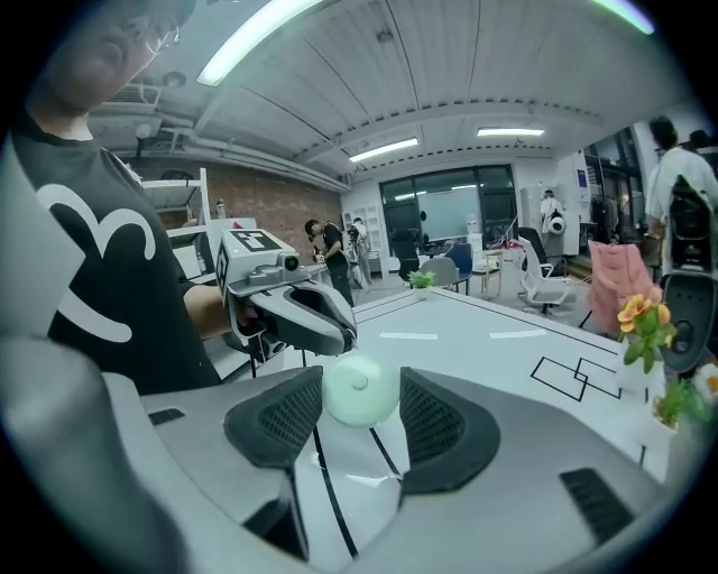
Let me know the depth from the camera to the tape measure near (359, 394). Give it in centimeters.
9.2 cm
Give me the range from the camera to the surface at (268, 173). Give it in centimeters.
244.4 cm
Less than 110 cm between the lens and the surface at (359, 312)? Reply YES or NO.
YES
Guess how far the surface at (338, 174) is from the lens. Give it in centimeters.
402.1 cm
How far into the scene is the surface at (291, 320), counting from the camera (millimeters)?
133 mm
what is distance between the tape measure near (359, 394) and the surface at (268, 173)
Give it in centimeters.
351.8 cm
